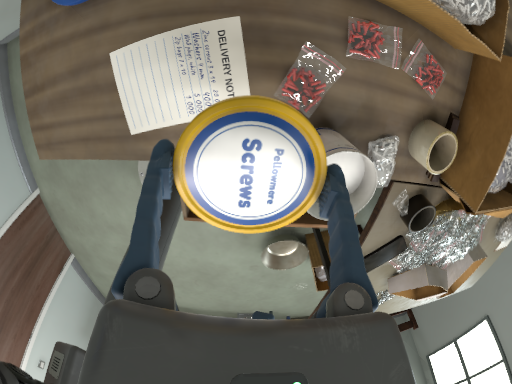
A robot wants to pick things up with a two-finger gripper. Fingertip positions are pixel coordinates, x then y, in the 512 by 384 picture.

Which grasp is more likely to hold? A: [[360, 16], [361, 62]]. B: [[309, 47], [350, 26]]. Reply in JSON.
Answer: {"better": "A", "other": "slips"}

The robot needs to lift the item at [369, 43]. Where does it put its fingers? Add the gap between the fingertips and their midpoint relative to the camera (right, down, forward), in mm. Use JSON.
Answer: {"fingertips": [[351, 60], [378, 21]], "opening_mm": 86, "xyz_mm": [163, -226, 245]}

